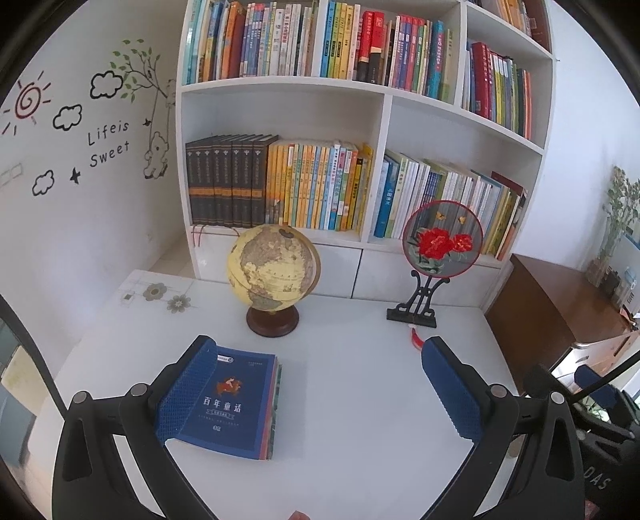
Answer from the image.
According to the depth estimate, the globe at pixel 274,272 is 45.8 cm from the camera.
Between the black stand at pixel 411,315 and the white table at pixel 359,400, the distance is 30.5 cm.
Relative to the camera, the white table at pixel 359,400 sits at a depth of 46.3 cm.
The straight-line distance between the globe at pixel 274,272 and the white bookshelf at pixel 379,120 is 40.0 cm.
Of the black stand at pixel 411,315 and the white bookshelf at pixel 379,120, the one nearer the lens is the white bookshelf.
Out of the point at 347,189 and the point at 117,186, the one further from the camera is the point at 117,186.
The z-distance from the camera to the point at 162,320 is 57.3 cm.
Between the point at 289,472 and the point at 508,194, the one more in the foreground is the point at 289,472.
